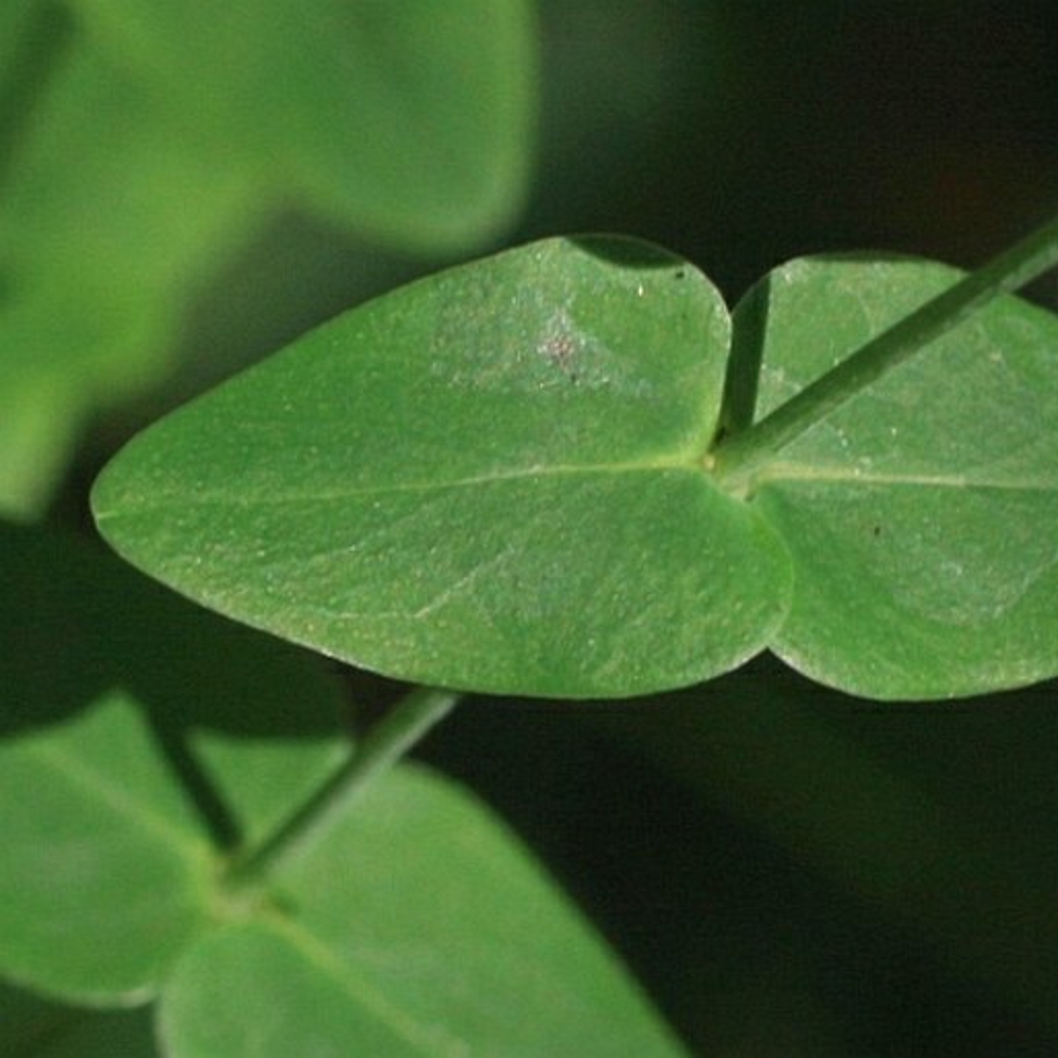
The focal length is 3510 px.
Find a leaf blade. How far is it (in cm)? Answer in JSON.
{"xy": [477, 481], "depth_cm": 9.0}
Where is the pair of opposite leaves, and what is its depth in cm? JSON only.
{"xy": [621, 518], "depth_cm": 9.3}
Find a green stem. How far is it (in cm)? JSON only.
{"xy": [982, 289], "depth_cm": 8.7}
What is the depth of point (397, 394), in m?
0.09
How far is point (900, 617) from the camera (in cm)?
9.5
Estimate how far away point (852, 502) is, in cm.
9.6
